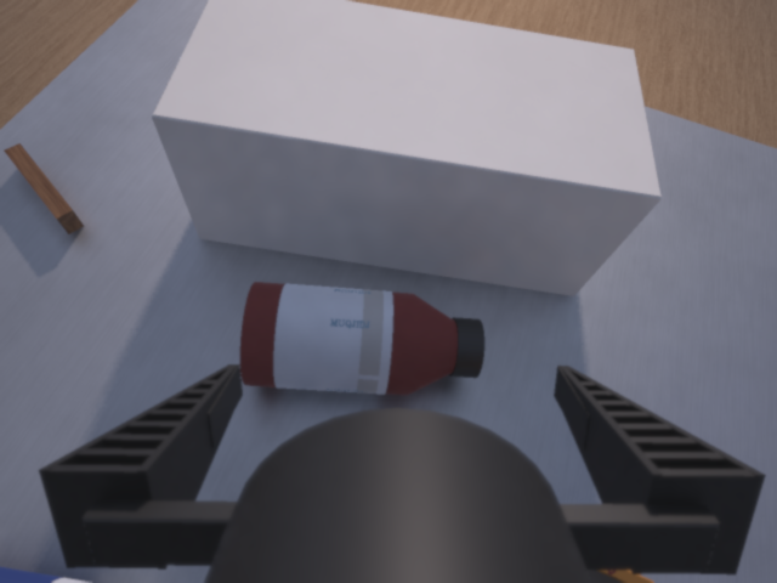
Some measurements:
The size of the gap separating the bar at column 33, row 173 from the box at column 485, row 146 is 6.7 cm.
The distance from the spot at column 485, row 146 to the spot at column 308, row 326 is 11.4 cm.
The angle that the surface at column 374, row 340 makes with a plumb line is 68°.
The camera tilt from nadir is 29°.
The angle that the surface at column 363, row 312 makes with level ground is 7°.
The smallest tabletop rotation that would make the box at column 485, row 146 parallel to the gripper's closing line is 6°.
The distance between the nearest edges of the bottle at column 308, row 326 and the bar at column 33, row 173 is 12.1 cm.
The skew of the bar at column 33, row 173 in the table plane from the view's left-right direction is 47°.
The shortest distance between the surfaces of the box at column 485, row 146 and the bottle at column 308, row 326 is 3.3 cm.
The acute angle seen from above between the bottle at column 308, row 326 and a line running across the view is 2°.
